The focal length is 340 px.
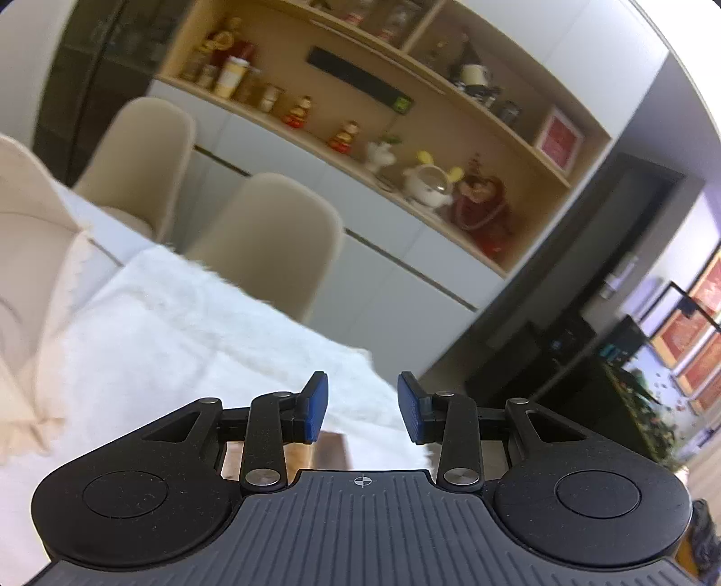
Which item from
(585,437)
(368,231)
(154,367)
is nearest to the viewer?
(585,437)

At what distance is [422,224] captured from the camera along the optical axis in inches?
48.02

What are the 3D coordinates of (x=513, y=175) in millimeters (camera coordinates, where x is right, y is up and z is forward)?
(686, 551, 1337)

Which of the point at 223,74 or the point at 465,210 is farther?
the point at 465,210

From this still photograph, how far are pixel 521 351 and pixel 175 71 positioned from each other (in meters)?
2.49

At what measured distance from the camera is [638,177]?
6.932 feet

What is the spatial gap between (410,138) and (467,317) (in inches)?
31.27

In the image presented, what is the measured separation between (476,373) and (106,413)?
7.834ft

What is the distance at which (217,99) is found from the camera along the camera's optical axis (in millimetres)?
1033

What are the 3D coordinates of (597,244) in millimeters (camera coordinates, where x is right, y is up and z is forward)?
(2119, 481, 2463)

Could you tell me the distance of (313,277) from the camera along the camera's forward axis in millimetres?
1002

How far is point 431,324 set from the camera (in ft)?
4.66

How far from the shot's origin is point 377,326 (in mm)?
1443

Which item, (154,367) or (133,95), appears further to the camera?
(133,95)

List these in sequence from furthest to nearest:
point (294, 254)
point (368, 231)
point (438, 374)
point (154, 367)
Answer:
point (438, 374) > point (368, 231) > point (294, 254) > point (154, 367)

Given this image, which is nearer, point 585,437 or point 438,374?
point 585,437

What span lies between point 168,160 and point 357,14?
930 mm

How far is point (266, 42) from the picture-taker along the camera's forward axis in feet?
3.62

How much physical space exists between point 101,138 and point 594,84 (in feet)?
6.88

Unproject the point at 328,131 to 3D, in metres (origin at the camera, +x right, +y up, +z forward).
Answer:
(-0.136, 0.695, 1.291)

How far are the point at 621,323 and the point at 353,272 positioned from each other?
172.7cm

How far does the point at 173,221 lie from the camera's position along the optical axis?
1.22 metres

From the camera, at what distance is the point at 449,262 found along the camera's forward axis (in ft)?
4.21
